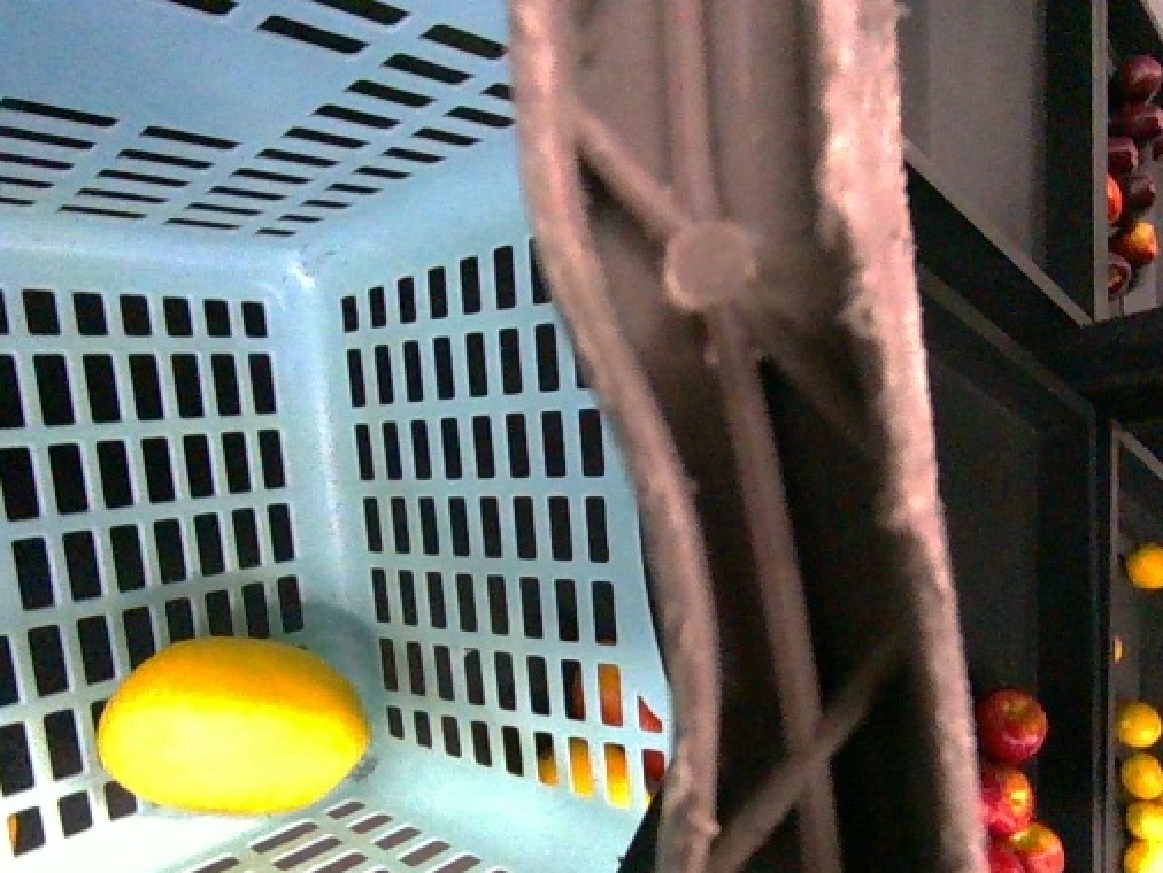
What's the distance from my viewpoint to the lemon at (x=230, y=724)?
approx. 26.5 centimetres
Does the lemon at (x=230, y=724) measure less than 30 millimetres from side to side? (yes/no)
no
